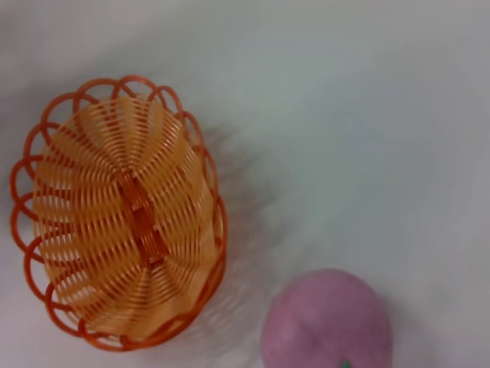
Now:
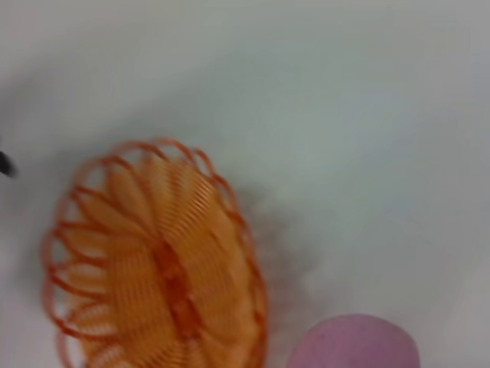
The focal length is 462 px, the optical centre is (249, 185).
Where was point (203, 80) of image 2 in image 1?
[173, 23]
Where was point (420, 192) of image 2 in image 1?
[376, 132]
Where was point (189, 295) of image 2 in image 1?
[154, 225]
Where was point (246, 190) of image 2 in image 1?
[212, 130]
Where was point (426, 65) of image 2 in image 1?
[390, 13]
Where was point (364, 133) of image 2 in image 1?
[328, 77]
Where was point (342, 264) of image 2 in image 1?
[300, 197]
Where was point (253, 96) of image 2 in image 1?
[222, 40]
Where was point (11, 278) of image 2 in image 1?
out of view
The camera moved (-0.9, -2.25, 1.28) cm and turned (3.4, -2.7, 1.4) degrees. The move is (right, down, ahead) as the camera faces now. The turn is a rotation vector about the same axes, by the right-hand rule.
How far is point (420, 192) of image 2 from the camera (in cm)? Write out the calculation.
Match in image 1: (376, 132)
Lens distortion: small
Corrected for the turn = (376, 132) rotated by (-3.4, 2.7, -1.4) degrees = (398, 156)
Shift in y = 156 - 192 = -36 px
Pixels from centre = 156 - 185 = -29 px
Depth = (focal length * move down - pixels from centre * move ahead) / shift = (462 * (-2.25) - (-29) * 1.28) / (-36) = (-1039.5 - (-37.12)) / (-36) = -1002.38 / (-36) = 27.8 cm
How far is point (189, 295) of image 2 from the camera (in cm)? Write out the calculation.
Match in image 1: (154, 225)
Lens distortion: small
Corrected for the turn = (154, 225) rotated by (-3.4, 2.7, -1.4) degrees = (177, 254)
Shift in y = 254 - 295 = -41 px
Pixels from centre = 254 - 185 = 69 px
Depth = (focal length * move down - pixels from centre * move ahead) / shift = (462 * (-2.25) - 69 * 1.28) / (-41) = (-1039.5 - 88.32) / (-41) = -1127.82 / (-41) = 27.5 cm
